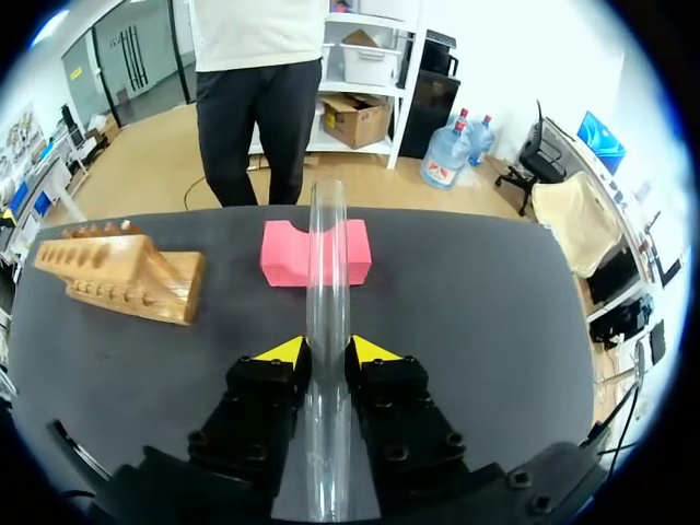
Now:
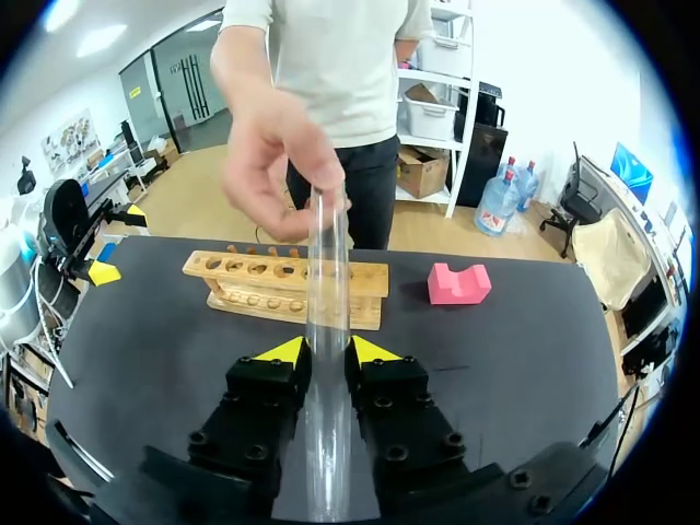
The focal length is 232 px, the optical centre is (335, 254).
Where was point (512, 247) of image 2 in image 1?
[463, 201]
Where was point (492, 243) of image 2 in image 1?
[441, 196]
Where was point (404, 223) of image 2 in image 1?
[340, 176]
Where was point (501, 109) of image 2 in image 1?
[454, 59]
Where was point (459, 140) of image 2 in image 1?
[402, 86]
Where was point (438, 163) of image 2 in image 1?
[376, 111]
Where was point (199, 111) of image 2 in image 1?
[138, 81]
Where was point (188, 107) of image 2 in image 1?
[127, 79]
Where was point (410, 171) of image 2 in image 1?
[345, 120]
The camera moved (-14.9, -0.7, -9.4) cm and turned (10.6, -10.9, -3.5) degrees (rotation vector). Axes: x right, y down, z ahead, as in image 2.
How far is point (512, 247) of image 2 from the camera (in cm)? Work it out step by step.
Same point in image 1: (463, 201)
Lens distortion: too large to triangulate
Estimated depth ≈ 130.2 cm
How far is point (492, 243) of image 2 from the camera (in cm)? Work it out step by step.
Same point in image 1: (441, 196)
Lens distortion: too large to triangulate
Estimated depth ≈ 134.6 cm
